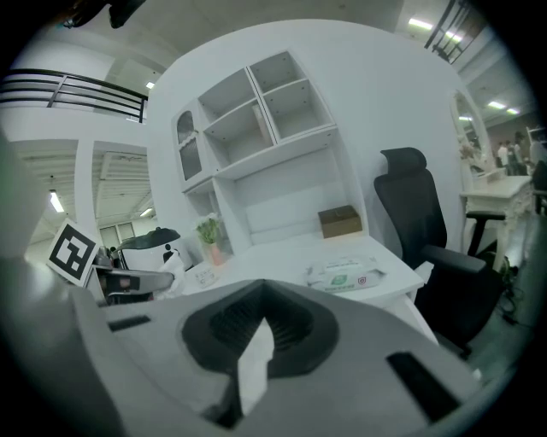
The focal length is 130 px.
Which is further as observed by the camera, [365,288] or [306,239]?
[306,239]

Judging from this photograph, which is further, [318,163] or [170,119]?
[170,119]

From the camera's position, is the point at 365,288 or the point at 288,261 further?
the point at 288,261

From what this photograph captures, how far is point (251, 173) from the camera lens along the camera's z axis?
0.845 meters

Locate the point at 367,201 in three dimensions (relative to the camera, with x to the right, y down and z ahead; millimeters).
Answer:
(579, -103, 666)

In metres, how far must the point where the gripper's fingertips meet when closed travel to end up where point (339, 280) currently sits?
0.230

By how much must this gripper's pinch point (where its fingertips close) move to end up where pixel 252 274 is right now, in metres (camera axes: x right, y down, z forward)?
(-0.063, 0.166, 0.369)

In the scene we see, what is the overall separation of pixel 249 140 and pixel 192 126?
0.395 m

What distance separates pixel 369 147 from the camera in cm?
59.6

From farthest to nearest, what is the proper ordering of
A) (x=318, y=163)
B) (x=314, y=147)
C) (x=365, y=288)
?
(x=318, y=163) → (x=314, y=147) → (x=365, y=288)

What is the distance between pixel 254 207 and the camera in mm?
883

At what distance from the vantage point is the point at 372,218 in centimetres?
67.1

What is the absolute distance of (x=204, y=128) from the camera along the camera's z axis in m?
0.648

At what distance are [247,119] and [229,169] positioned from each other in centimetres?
35.1

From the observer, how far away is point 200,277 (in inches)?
16.80

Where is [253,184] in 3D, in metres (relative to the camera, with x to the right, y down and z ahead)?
(-0.116, -0.227, 0.856)

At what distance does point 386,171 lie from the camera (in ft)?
1.937

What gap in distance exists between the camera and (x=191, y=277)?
0.558 meters

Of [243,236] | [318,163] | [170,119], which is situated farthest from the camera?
[170,119]

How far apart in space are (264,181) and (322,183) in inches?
14.51

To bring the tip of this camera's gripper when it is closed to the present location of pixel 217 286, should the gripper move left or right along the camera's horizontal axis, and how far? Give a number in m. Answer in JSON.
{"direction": "left", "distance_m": 0.192}

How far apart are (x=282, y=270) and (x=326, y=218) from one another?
0.353m

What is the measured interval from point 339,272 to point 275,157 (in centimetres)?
62.9

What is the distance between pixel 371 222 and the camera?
0.677 metres

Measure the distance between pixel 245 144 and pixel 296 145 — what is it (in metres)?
0.414

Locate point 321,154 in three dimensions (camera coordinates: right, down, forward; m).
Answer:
(0.308, -0.380, 0.699)

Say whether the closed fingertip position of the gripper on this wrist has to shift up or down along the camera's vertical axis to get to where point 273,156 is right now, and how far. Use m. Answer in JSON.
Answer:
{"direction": "up", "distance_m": 0.383}
